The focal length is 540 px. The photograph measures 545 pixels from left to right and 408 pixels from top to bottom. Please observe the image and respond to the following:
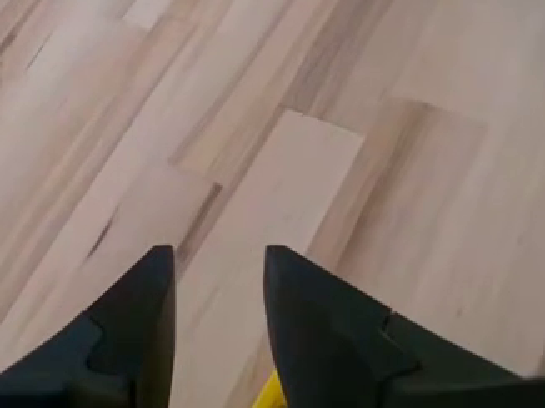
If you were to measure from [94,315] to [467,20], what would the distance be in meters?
0.261

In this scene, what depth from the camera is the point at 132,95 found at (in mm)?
287

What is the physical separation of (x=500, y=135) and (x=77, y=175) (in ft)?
0.660

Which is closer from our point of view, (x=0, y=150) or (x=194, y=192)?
(x=194, y=192)

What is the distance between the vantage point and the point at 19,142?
0.284m

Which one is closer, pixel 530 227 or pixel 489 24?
pixel 530 227

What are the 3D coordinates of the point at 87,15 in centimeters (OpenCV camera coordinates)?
(-11.4, -11.6, 31.4)

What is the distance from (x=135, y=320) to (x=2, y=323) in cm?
21.0

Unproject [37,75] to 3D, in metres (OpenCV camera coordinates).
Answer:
(-0.140, -0.077, 0.300)

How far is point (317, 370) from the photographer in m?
0.081

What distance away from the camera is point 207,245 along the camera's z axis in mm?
249

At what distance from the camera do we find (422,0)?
288 mm

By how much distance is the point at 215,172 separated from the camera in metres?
0.263

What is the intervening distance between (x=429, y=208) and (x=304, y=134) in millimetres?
65

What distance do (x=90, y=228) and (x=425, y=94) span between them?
0.568 feet

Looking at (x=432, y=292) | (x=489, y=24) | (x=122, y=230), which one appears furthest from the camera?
(x=489, y=24)

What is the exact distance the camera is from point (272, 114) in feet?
0.892

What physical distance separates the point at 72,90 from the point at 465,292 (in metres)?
0.223

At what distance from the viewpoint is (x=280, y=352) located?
0.321 ft

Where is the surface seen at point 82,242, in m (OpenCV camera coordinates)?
(-0.094, 0.019, 0.256)

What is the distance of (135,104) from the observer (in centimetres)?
28.4

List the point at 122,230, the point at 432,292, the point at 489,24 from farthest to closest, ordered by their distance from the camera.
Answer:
the point at 489,24 > the point at 122,230 > the point at 432,292

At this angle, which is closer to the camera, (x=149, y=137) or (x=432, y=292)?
(x=432, y=292)
